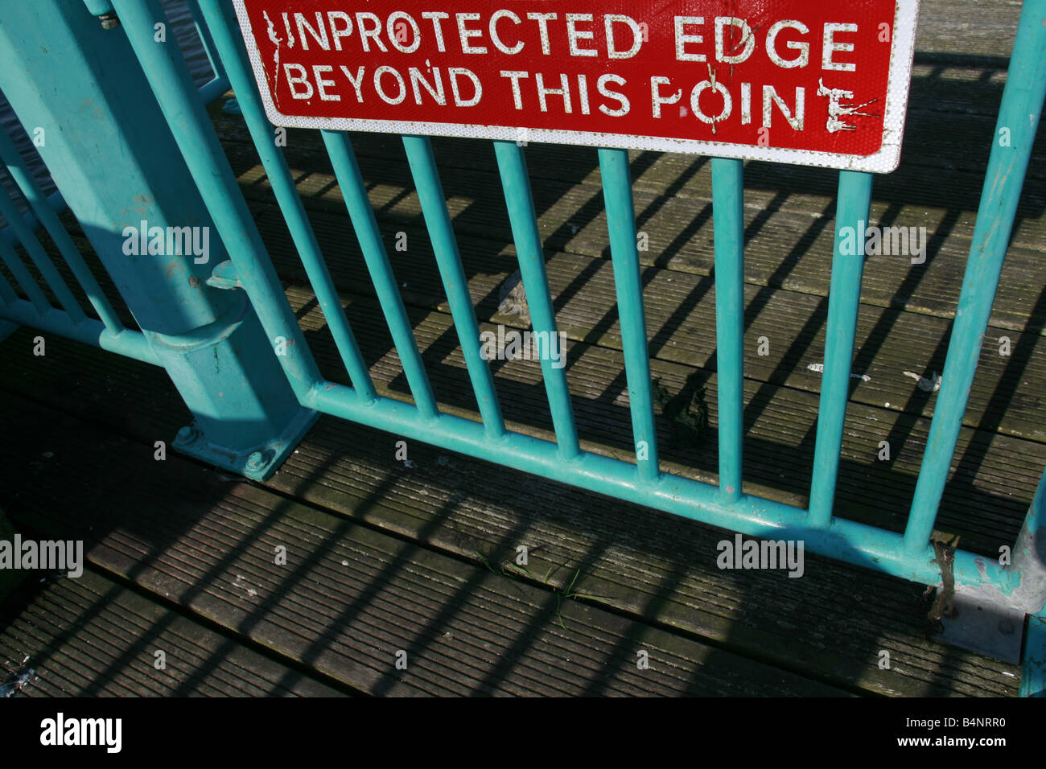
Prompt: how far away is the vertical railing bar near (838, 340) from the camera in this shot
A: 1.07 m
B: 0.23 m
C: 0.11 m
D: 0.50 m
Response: A

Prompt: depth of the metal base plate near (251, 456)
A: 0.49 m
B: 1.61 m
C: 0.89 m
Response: B

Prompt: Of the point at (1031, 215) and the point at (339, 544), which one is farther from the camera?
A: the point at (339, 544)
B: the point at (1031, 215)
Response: B

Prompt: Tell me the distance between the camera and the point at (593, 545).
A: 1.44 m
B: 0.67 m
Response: A

